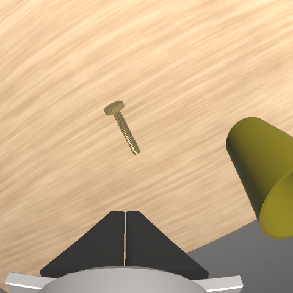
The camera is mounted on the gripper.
Along where the gripper points, the separation between its tips and the cup is 4.7 centimeters.
The lateral move that lines the hand up with the bolt is 1.0 centimeters left.
The forward distance from the fingertips along the gripper's pointing direction to the bolt is 11.9 centimeters.
For a straight-on approach to the cup, shift the end effector 10.7 centimeters right and 0.4 centimeters up.
